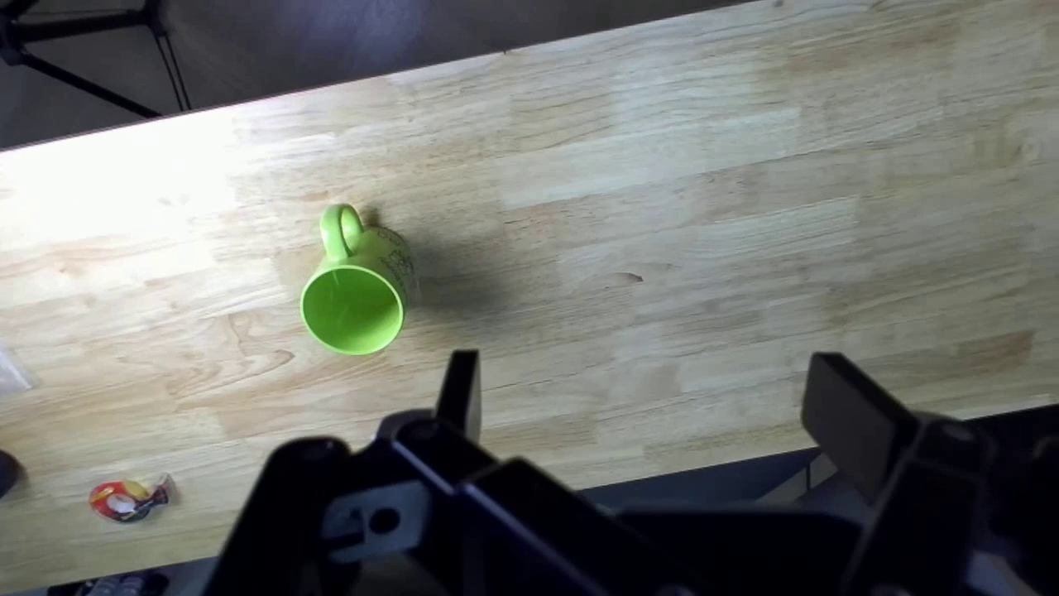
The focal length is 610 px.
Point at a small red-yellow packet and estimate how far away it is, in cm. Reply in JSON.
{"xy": [124, 499], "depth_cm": 69.8}
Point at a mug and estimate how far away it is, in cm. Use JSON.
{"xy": [353, 310], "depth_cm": 57.9}
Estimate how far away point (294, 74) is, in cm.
115.2
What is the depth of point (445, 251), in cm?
59.2
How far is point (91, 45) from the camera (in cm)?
110.4
